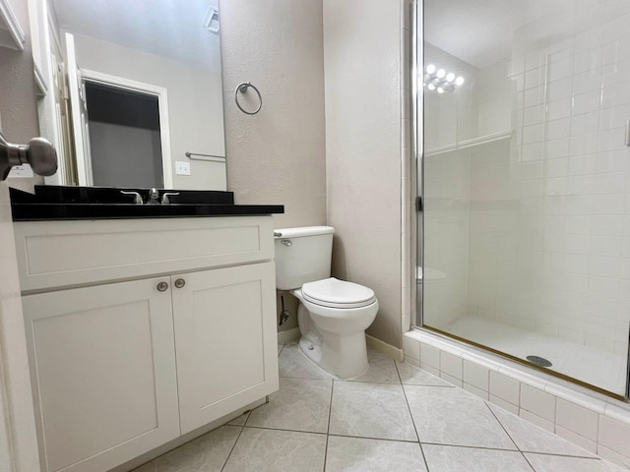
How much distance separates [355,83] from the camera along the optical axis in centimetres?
165

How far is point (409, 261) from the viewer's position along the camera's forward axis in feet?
4.95

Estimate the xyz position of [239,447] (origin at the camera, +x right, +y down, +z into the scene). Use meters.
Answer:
(-0.27, 0.75, 1.00)

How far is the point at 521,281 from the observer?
1760 mm

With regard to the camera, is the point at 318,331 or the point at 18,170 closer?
the point at 18,170

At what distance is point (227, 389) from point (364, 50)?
70.8 inches

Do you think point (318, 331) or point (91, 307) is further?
point (318, 331)

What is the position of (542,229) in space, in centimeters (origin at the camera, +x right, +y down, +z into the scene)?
(133, -4, 165)

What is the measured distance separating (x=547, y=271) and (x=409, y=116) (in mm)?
1229

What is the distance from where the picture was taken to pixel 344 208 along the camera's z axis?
1790mm

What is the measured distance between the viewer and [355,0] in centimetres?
161

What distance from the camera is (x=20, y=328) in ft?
1.40

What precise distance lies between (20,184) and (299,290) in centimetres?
123

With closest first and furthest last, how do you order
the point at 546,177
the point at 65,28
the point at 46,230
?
the point at 46,230, the point at 65,28, the point at 546,177

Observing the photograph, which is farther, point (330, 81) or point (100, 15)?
point (330, 81)

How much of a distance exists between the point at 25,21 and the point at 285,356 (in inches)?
72.0

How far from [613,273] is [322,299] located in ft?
4.81

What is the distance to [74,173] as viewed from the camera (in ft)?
3.78

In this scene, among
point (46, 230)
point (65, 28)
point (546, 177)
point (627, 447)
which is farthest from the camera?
point (546, 177)

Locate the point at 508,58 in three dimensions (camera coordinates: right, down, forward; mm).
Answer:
(1185, -1088, 1728)

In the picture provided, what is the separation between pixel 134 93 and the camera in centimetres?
128

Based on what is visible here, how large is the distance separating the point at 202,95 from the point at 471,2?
1.66 m

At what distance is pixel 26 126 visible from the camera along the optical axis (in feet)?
3.46
